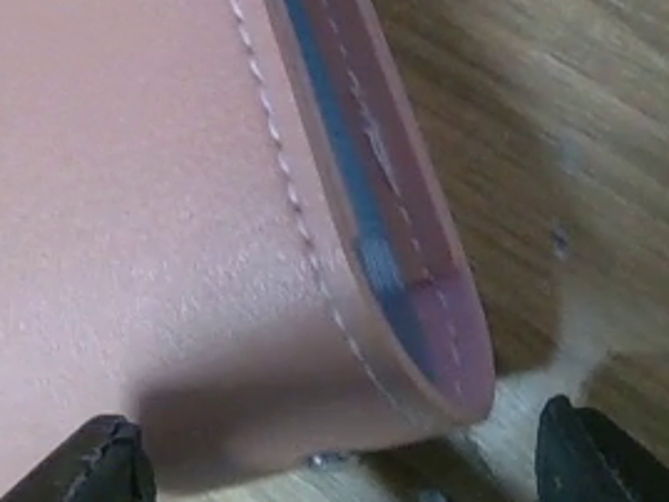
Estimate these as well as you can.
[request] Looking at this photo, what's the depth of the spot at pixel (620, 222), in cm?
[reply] About 9.3 centimeters from the camera.
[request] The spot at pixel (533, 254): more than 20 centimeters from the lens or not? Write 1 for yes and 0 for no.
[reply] 0
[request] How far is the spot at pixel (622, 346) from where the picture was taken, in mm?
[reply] Depth: 95 millimeters.
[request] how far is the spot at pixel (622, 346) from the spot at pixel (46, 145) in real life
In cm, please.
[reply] About 6.1 centimeters, straight-line.
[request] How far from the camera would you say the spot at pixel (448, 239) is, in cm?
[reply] Maybe 9.9 centimeters.
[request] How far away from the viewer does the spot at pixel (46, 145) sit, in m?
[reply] About 0.099 meters.
